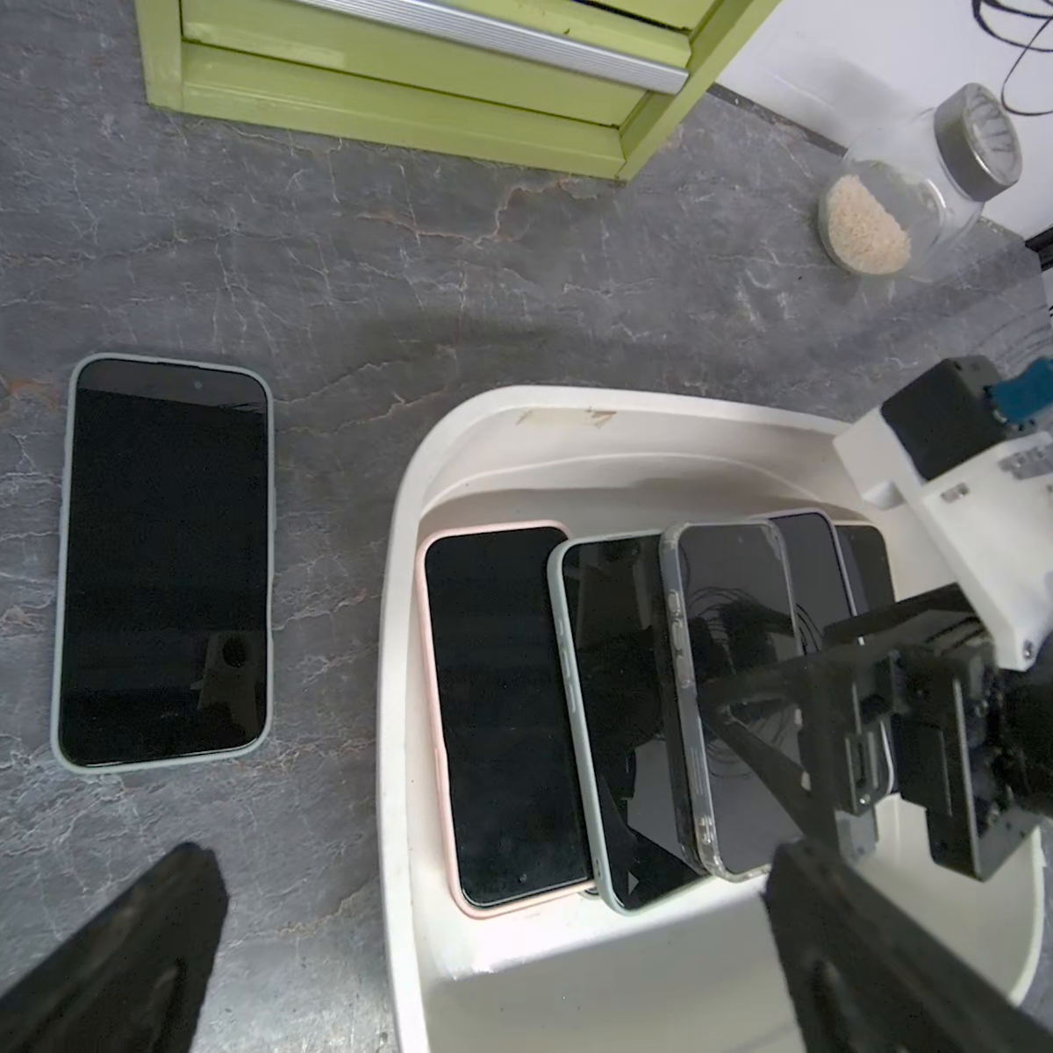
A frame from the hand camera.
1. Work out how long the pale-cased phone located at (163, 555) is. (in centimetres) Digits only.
15
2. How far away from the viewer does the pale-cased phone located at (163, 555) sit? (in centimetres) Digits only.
23
